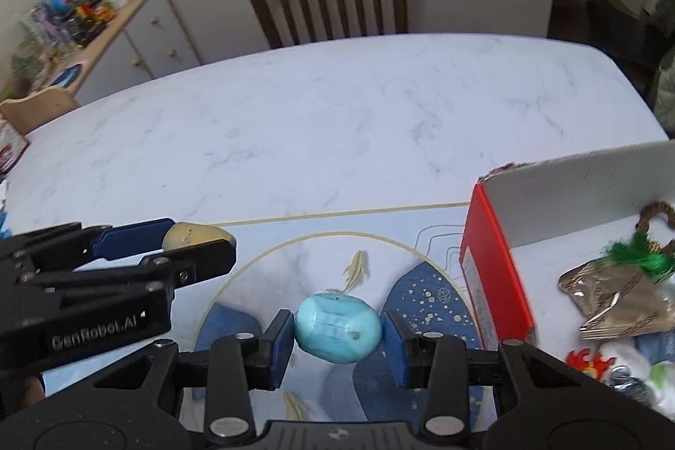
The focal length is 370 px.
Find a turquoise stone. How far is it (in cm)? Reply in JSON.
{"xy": [337, 328], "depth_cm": 12.9}
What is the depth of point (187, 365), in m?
0.084
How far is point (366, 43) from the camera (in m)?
0.462
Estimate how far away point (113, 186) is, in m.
0.421
